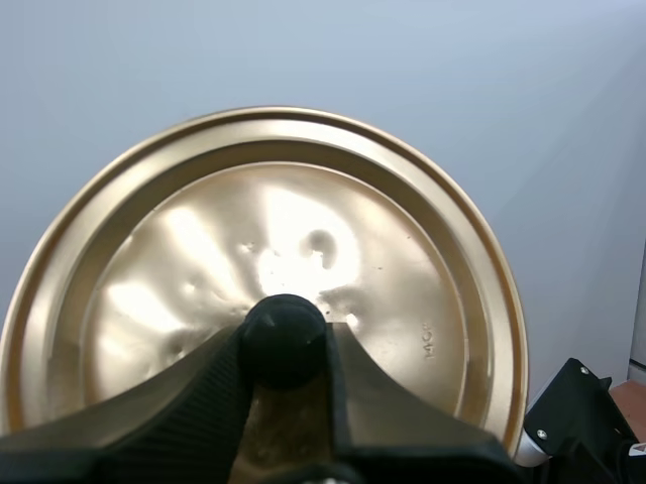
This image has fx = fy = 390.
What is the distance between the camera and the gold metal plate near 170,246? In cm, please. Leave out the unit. 14.5
